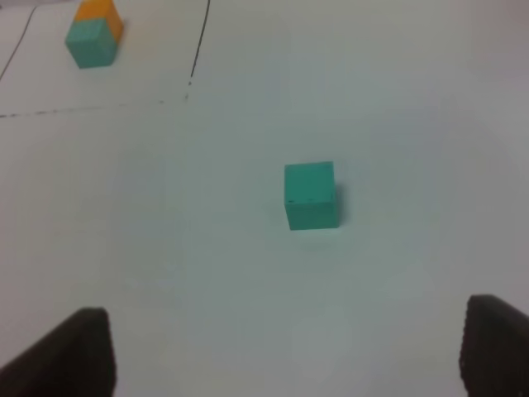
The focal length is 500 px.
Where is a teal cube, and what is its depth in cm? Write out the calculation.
Pixel: (312, 196)
Edges: (308, 163), (313, 229)
Span in pixels = sqrt((313 - 308)**2 + (229 - 163)**2) = 66 px
Actual span ~ 5.5 cm
Distance from the camera = focal length * actual span / span in pixels = 500 * 5.5 / 66 = 41.7 cm
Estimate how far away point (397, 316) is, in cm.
35.5
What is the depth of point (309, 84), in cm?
52.4
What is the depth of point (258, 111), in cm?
51.4
